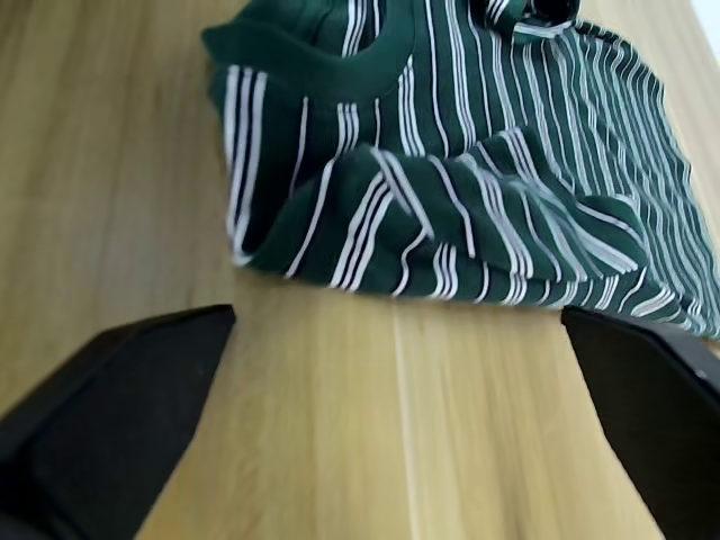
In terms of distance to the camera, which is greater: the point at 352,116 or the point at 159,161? point at 352,116
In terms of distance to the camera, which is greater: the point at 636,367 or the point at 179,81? point at 179,81
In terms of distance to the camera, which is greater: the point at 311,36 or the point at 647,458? point at 311,36
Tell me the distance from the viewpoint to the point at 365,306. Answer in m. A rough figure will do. 0.13
